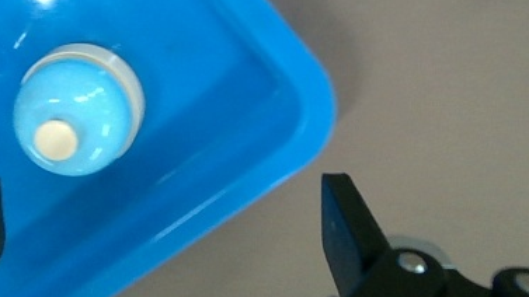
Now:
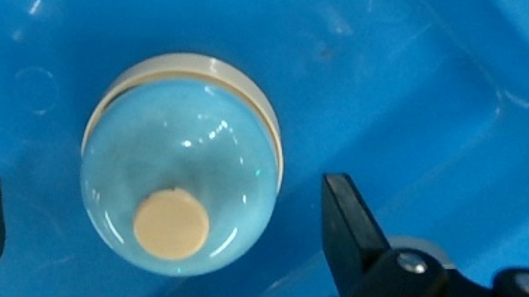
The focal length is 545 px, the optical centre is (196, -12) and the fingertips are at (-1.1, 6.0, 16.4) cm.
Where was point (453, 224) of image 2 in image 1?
[242, 156]
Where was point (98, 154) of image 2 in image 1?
[20, 101]
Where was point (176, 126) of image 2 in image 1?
[63, 85]
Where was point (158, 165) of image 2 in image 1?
[50, 107]
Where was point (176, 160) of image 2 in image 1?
[60, 104]
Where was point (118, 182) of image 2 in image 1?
[28, 117]
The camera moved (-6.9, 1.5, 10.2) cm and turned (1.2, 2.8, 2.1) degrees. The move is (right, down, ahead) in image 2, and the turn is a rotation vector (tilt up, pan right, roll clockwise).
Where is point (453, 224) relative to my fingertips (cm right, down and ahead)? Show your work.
In image 1: (242, 156)
Lens distortion: small
Without the rotation = (242, 156) rotated by (-1.2, -2.8, -2.1) degrees = (222, 167)
Parallax in x = 222 − 453 = -231 px
Pixels from centre = 222 − 196 = 26 px
Depth = (focal length × move right − pixels from centre × move ahead) / parallax = (545 × (-6.9) − 26 × 10.2) / (-231) = (-3760.5 − 265.2) / (-231) = -4025.7 / (-231) = 17.4 cm
Right of the camera ≈ 8.3 cm
Down from the camera ≈ 7.7 cm
Offset = (right, down, depth) − fingertips = (8.3, 7.7, 17.4) − (-1.1, 6.0, 16.4) = (9.4, 1.7, 1.0) cm
Between the fingers? no
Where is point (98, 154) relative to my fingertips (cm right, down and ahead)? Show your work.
In image 1: (20, 101)
Lens distortion: small
Without the rotation = (20, 101) rotated by (-1.2, -2.8, -2.1) degrees = (-6, 122)
Parallax in x = -6 − 98 = -104 px
Pixels from centre = -6 − 196 = -202 px
Depth = (focal length × move right − pixels from centre × move ahead) / parallax = (545 × (-6.9) − (-202) × 10.2) / (-104) = (-3760.5 − (-2060.4)) / (-104) = -1700.1 / (-104) = 16.3 cm
Right of the camera = (x − centre x) × depth / focal length = (98 − 196) × 16.3 / 545 = -2.9 cm
Down from the camera = (y − centre y) × depth / focal length = (154 − (-12)) × 16.3 / 545 = 5.0 cm
Offset = (right, down, depth) − fingertips = (-2.9, 5.0, 16.3) − (-1.1, 6.0, 16.4) = (-1.8, -1.0, -0.1) cm
Between the fingers? yes
